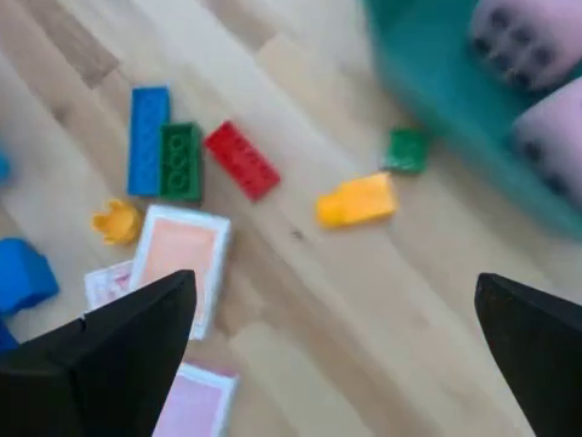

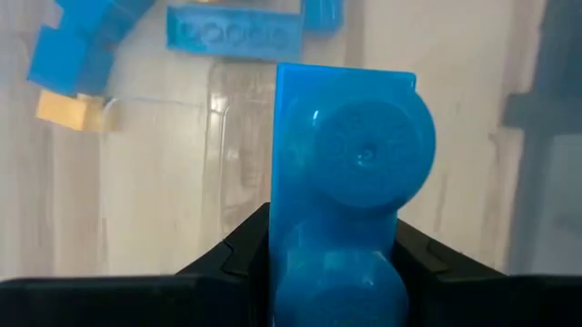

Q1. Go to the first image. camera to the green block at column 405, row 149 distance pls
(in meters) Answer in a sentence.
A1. Relative to the camera, the green block at column 405, row 149 sits at a depth of 0.302 metres.

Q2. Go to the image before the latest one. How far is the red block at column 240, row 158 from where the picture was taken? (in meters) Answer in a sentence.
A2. Seen from the camera, the red block at column 240, row 158 lies at a depth of 0.323 metres.

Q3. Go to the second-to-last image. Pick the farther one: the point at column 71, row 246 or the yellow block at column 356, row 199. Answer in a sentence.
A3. Measured from the camera, the farther of the point at column 71, row 246 and the yellow block at column 356, row 199 is the point at column 71, row 246.

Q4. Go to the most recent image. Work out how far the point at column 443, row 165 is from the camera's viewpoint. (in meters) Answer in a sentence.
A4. Seen from the camera, the point at column 443, row 165 lies at a depth of 0.227 metres.

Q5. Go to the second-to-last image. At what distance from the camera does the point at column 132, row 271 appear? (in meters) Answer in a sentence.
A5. The z-distance from the camera to the point at column 132, row 271 is 0.305 metres.

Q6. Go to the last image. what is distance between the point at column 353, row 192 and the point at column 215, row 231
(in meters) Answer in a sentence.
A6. As the crow flies, the point at column 353, row 192 to the point at column 215, row 231 is 0.197 metres.

